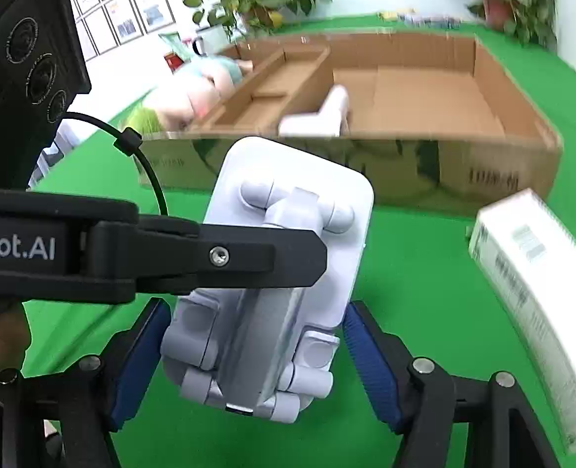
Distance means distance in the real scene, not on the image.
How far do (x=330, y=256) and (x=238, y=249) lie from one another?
0.164ft

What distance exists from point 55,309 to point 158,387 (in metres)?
0.160

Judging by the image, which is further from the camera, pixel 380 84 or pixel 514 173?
pixel 380 84

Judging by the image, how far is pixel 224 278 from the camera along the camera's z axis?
81 mm

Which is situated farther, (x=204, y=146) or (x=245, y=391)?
(x=204, y=146)

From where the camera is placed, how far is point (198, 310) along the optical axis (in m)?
0.105

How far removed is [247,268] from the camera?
8.1 cm

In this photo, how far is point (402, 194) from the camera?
0.738 feet

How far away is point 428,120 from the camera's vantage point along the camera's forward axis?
0.316m

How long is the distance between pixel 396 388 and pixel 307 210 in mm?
64

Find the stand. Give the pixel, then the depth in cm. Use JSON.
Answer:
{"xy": [264, 340], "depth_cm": 9.8}

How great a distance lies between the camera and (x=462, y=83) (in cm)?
37.3

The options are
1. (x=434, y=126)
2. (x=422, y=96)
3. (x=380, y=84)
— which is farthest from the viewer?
(x=380, y=84)

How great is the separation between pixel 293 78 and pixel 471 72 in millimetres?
304

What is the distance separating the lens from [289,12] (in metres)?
0.987

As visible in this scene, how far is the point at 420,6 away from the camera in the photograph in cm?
83.9

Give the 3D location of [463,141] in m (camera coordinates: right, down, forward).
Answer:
(0.119, -0.059, 0.172)

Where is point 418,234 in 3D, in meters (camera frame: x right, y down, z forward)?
(0.102, 0.001, 0.221)
